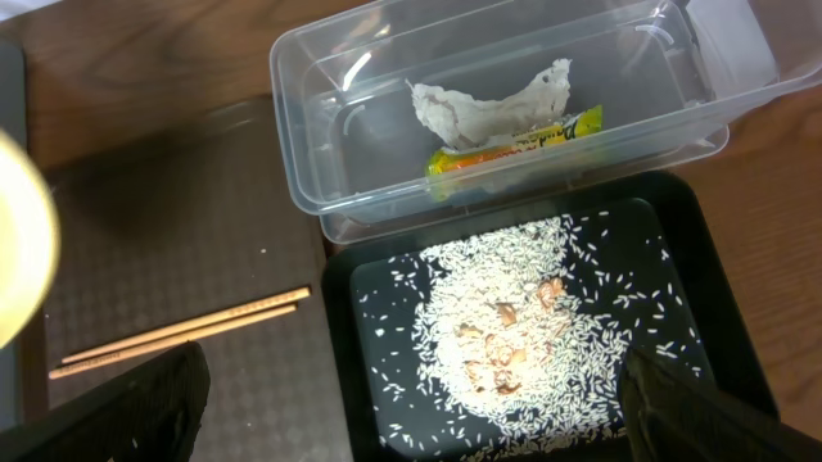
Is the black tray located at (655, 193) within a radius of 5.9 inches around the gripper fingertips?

no

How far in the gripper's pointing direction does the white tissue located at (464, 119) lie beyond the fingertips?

10.4 inches

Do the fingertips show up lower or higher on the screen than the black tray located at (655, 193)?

lower

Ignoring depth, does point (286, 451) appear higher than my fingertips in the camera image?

no

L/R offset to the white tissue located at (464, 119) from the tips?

1.7 inches to the right

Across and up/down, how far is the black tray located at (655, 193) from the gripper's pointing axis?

7.3 inches to the right / 1.3 inches down

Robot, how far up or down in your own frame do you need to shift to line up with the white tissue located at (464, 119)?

0.5 inches up

